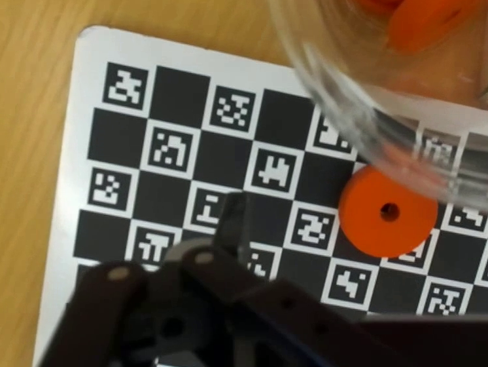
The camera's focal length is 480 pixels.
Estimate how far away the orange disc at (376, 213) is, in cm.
18.2
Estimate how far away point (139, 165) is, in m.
0.181
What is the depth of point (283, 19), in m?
0.177
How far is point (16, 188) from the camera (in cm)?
19.3
